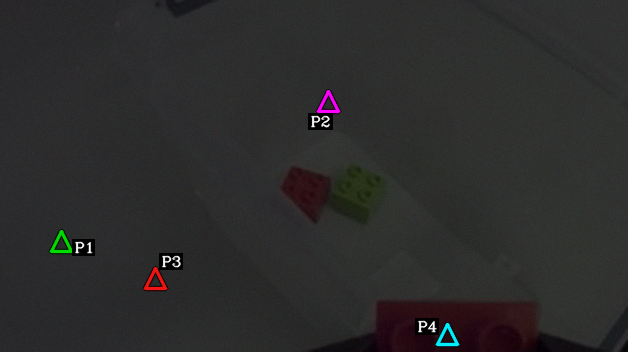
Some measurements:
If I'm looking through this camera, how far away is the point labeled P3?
approx. 14.4 in
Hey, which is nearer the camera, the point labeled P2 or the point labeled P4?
the point labeled P4
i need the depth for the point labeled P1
approx. 15.1 in
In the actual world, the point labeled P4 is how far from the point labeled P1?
approx. 14.6 in
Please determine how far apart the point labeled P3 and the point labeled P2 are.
approx. 7.5 in
